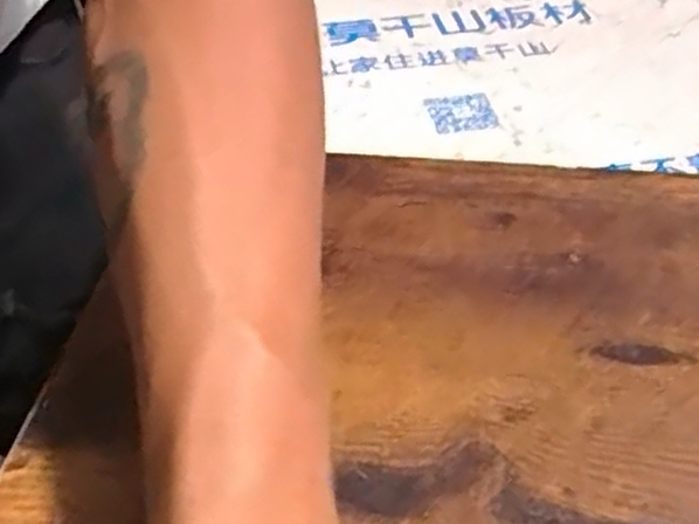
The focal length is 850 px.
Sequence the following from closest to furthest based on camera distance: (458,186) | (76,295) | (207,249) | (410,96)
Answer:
(207,249), (458,186), (410,96), (76,295)

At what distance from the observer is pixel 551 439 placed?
11.50 inches

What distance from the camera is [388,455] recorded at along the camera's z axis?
291mm

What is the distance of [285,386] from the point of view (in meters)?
0.219

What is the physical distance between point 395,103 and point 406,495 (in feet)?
0.778

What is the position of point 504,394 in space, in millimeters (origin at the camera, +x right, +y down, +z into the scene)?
(55, 47, 306)

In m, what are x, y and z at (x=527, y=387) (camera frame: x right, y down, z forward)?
(0.064, 0.045, 0.308)

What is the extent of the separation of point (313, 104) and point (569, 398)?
13.7 centimetres

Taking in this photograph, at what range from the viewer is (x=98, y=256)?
2.116 ft

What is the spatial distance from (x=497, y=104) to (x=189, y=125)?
237 mm

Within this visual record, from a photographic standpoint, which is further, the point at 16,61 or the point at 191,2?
the point at 16,61

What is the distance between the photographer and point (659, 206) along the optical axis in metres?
0.377

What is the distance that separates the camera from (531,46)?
0.491 m

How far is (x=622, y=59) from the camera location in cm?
47.3

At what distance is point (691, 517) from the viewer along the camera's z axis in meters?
0.270

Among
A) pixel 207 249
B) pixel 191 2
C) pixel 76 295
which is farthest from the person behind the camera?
pixel 76 295

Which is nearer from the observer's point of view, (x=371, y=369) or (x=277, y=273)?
(x=277, y=273)

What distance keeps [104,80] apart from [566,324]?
191 mm

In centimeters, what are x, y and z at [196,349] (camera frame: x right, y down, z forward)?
(-3.8, 2.1, 21.6)

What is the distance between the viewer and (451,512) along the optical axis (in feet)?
0.896

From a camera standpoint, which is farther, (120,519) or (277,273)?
(120,519)

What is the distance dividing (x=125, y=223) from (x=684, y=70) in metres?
0.344

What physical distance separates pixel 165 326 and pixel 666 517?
0.167 meters
